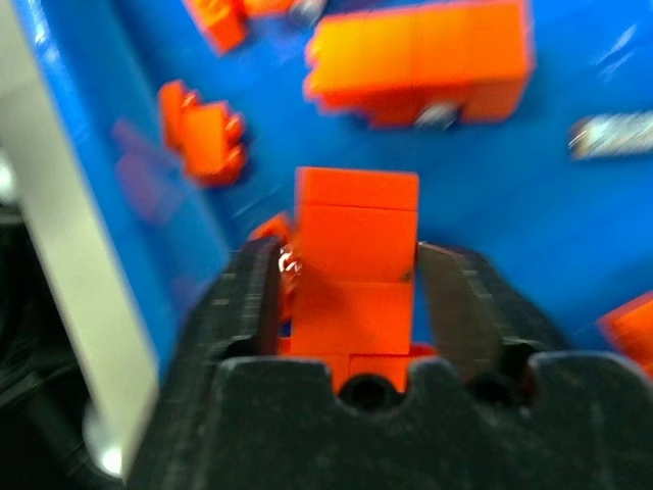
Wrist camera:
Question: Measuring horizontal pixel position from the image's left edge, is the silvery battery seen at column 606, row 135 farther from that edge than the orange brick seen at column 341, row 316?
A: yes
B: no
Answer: A

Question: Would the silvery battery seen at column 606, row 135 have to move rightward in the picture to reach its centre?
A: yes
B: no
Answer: B

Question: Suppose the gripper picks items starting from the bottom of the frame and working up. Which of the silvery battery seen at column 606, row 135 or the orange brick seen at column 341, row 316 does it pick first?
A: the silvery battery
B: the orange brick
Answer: B

